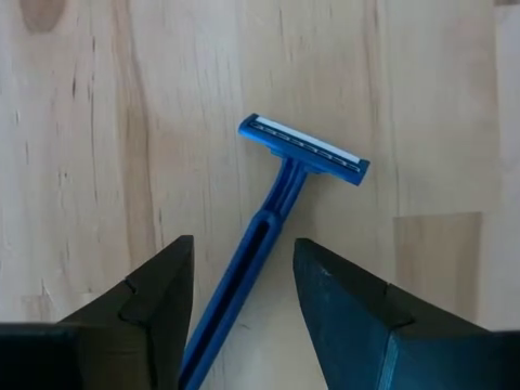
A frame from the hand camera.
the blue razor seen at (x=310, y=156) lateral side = right
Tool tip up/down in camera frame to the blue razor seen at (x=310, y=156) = up
